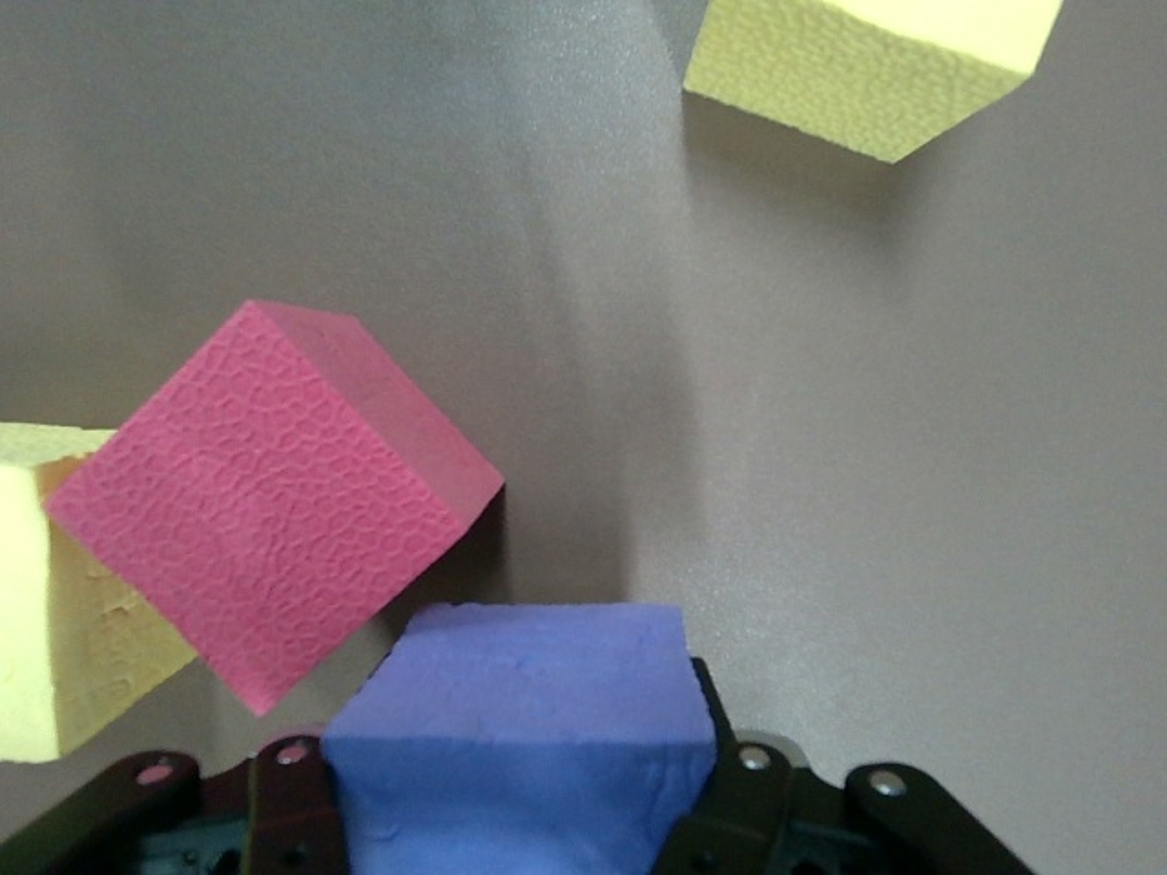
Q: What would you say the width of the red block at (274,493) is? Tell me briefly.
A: Looks like 7.6 centimetres.
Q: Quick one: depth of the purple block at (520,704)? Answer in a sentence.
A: That's 11.5 centimetres.
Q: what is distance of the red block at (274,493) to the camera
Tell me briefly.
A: Close to 13.5 centimetres.
